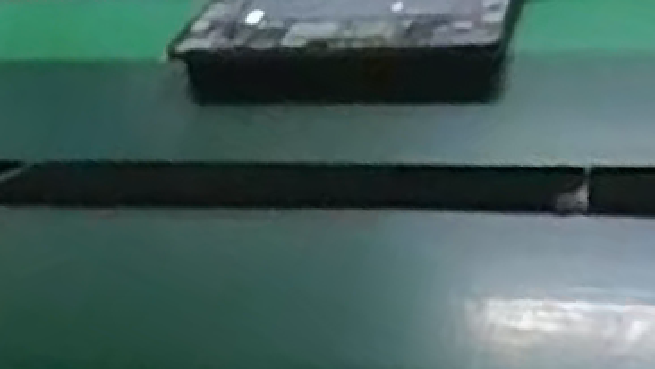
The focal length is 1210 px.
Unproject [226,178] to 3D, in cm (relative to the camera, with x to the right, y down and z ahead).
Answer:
(-6.8, -0.4, 81.5)

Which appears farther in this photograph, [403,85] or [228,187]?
[403,85]

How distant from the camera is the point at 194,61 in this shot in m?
0.929

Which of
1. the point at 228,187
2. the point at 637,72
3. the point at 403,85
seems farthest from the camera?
the point at 637,72

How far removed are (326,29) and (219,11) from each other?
11.1cm

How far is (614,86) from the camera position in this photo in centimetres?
101.0

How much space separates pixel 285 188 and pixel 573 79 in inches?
12.54

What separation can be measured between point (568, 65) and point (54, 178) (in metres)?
0.428

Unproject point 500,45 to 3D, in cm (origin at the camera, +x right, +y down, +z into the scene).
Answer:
(12.3, -9.9, 86.0)

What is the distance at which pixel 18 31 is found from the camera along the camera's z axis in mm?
1385

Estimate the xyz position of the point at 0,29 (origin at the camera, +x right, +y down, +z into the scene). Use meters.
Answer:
(-0.369, -0.175, 1.376)

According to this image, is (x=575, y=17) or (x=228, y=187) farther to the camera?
(x=575, y=17)

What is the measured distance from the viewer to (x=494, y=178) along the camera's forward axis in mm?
745

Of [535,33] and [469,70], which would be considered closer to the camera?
[469,70]

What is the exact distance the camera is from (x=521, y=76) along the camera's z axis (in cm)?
99.0

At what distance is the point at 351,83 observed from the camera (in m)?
0.922

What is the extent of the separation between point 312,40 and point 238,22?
8.8cm

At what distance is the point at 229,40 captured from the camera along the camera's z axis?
0.924m

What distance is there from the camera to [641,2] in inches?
39.43

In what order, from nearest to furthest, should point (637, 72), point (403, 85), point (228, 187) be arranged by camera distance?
1. point (228, 187)
2. point (403, 85)
3. point (637, 72)

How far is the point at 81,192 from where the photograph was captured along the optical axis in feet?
2.780

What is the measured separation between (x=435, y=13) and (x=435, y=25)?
0.108 ft

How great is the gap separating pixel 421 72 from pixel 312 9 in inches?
4.52
